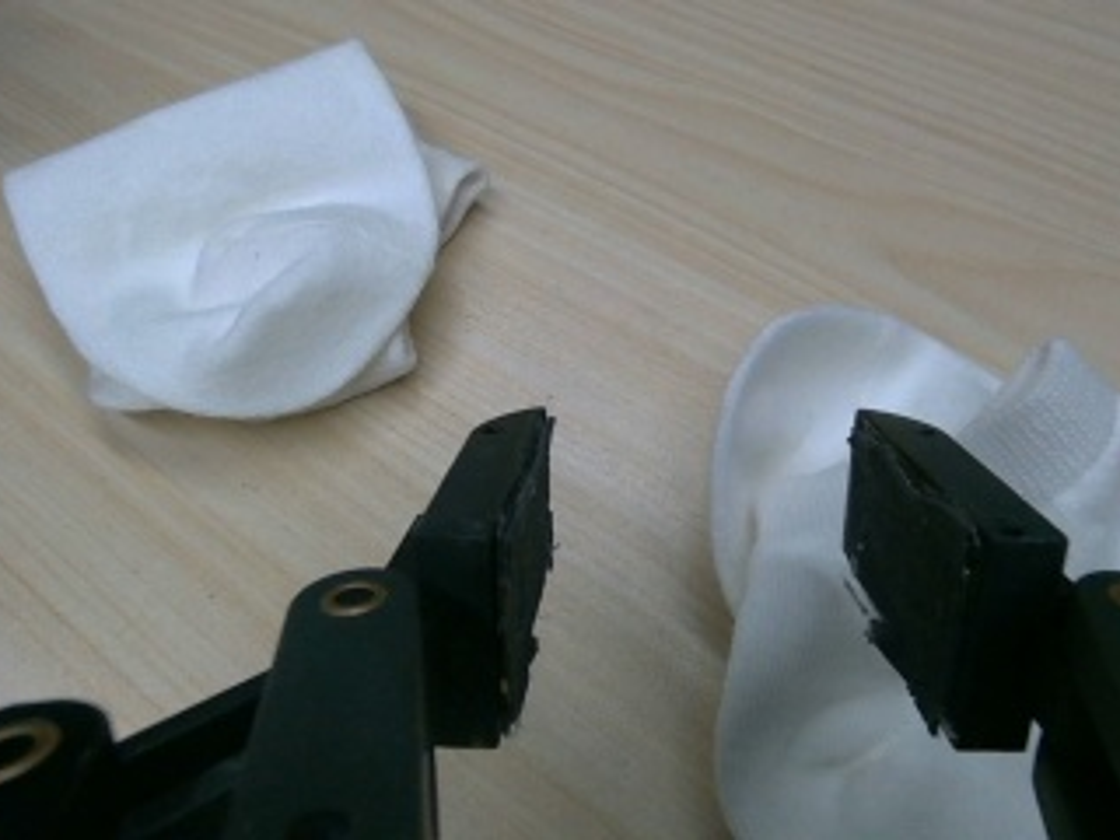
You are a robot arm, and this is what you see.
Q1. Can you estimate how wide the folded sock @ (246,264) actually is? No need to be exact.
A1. Around 92 mm, I'd say.

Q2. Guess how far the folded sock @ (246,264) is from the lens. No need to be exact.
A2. Somewhere near 152 mm.

